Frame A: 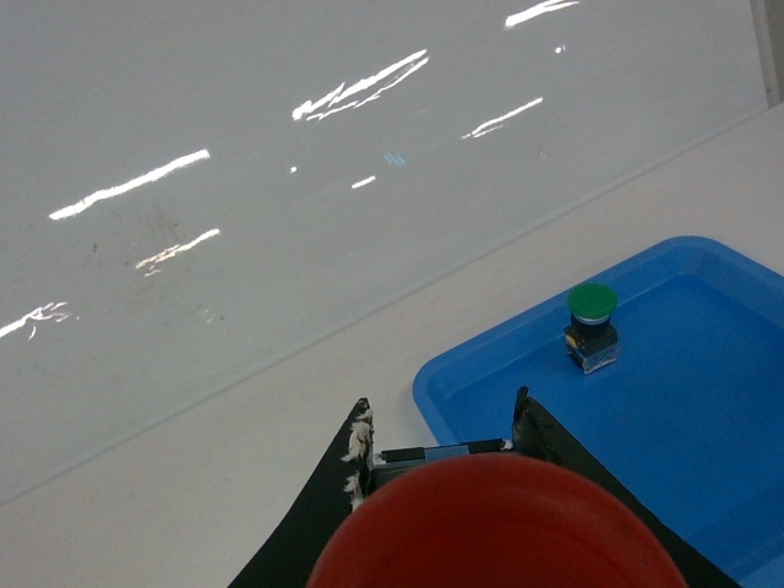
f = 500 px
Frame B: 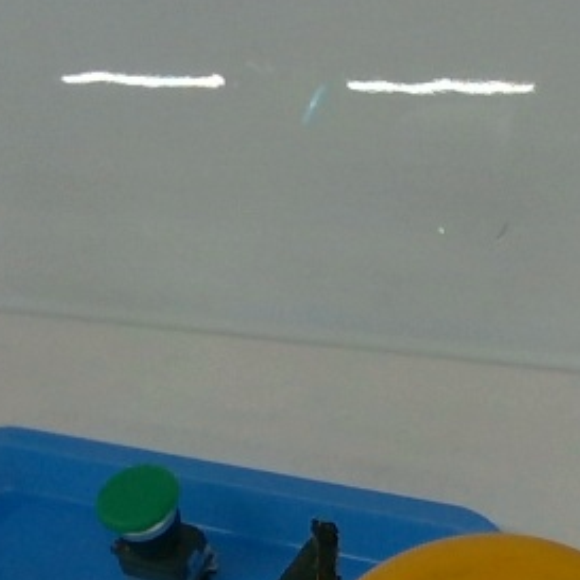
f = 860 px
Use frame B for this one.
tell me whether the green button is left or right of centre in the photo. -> left
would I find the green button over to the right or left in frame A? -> right
